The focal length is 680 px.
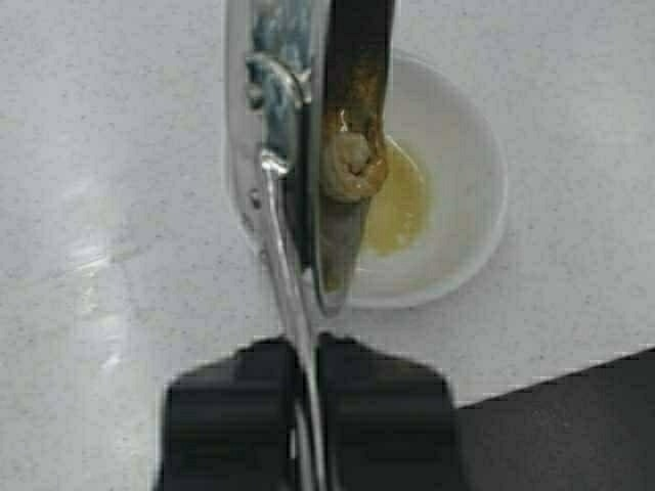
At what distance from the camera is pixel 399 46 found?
44.1 cm

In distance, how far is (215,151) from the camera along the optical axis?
0.40 metres

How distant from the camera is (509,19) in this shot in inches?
17.92

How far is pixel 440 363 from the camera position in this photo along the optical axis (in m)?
0.37

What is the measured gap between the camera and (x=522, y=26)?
0.45m
